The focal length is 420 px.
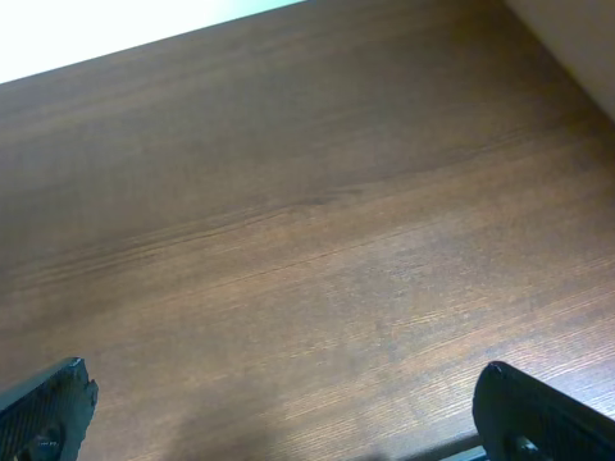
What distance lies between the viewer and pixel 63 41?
26.38 inches

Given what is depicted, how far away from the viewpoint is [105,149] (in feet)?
2.03

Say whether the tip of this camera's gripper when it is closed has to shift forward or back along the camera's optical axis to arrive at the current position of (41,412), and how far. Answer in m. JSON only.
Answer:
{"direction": "back", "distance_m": 0.021}

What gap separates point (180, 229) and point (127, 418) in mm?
234

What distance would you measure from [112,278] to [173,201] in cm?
13.1

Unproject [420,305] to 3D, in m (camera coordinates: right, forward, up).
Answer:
(0.132, 0.494, -0.088)

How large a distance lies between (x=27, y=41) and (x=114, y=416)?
0.61 m

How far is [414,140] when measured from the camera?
60.5 centimetres

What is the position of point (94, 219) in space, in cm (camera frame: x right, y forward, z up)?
(-29.7, 56.0, 1.5)

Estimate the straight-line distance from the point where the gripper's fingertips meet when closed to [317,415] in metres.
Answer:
0.39

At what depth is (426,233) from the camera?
53.6 cm

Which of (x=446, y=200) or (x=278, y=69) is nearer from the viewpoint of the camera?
(x=446, y=200)

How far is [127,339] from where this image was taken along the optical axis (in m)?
0.48

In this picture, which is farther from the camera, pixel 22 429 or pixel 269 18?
pixel 269 18

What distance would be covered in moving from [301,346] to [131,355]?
0.20 metres

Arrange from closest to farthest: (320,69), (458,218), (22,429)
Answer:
(22,429), (458,218), (320,69)

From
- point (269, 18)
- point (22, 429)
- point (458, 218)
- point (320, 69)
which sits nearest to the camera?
point (22, 429)

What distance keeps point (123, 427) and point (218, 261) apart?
0.21 m

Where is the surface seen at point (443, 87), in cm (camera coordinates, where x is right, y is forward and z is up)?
(20.9, 65.1, 22.0)

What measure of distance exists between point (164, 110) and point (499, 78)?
0.53 meters

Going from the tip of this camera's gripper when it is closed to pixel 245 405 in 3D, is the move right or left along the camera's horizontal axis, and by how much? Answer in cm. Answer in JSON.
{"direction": "left", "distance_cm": 6.2}

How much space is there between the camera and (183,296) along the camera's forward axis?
19.90 inches

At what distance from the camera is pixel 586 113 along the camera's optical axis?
0.62m

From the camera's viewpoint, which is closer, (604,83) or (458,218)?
(458,218)

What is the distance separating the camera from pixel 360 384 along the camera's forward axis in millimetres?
456

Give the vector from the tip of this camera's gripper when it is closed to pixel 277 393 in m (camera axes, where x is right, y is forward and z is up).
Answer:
(-0.027, 0.359, -0.144)

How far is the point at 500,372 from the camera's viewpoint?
0.09 meters
